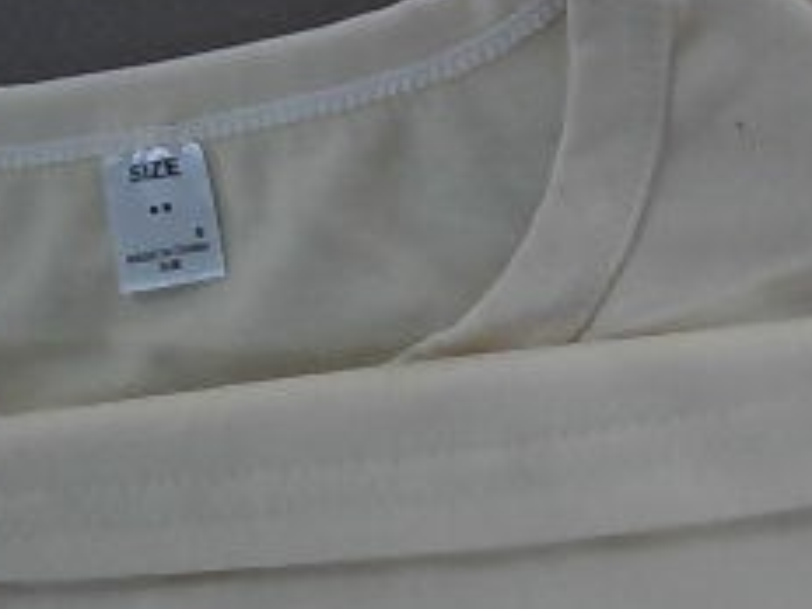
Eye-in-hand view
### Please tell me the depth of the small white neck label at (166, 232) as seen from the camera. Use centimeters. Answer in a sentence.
Looking through the camera, the small white neck label at (166, 232) is about 30.9 centimeters away.

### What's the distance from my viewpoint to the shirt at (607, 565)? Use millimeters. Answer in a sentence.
The shirt at (607, 565) appears at a camera distance of 308 millimeters.

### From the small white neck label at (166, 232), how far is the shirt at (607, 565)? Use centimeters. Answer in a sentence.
As the crow flies, the small white neck label at (166, 232) to the shirt at (607, 565) is 10.5 centimeters.

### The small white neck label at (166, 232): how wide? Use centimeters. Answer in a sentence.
The estimated width of the small white neck label at (166, 232) is 2.1 centimeters.

